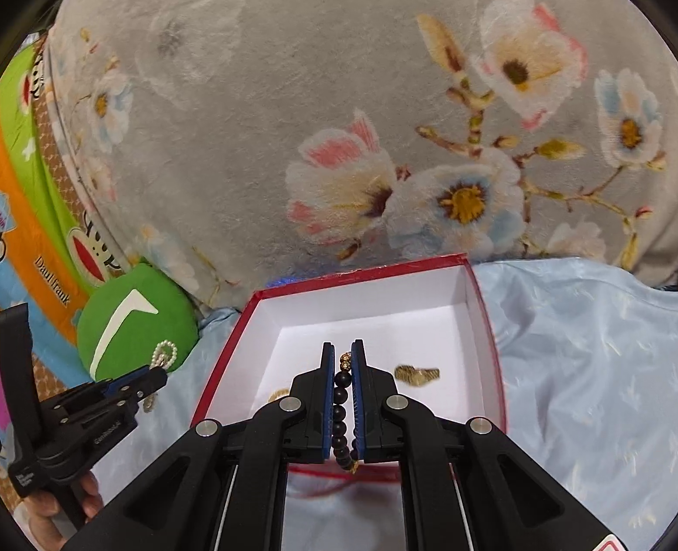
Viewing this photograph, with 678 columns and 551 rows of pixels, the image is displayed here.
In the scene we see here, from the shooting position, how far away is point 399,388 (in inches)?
11.91

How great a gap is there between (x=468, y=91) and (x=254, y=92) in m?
0.257

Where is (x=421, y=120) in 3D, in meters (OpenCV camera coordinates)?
(0.096, -0.185, 0.272)

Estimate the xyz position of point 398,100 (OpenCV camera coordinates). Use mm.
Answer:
(67, -203, 261)

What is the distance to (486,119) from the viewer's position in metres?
0.245

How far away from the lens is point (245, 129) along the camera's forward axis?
0.312 m

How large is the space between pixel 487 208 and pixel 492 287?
4.54 inches

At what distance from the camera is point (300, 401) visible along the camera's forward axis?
8.0 cm

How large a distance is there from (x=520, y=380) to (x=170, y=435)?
0.535 meters

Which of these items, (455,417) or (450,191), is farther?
(450,191)

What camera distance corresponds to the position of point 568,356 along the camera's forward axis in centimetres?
22.6

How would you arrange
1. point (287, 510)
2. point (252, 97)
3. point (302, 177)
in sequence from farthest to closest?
point (302, 177), point (252, 97), point (287, 510)

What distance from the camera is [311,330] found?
0.439m

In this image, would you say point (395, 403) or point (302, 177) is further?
point (302, 177)

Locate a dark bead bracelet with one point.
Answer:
[340, 410]

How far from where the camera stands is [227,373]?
0.331 meters

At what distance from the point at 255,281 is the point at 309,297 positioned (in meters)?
0.170

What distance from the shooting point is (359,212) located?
384 mm
